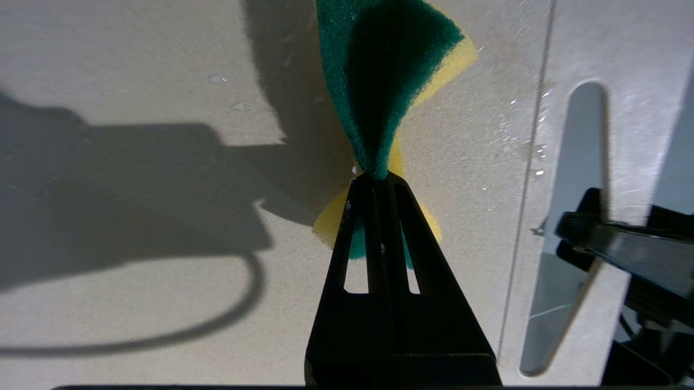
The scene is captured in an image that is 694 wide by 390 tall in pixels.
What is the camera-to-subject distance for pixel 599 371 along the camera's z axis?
19.8 centimetres

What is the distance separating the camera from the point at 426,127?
0.165 m

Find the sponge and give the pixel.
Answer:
(385, 81)

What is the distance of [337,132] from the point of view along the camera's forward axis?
161mm

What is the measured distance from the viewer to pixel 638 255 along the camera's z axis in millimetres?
153

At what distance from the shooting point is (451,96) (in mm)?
160

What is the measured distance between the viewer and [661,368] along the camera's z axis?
0.637 feet
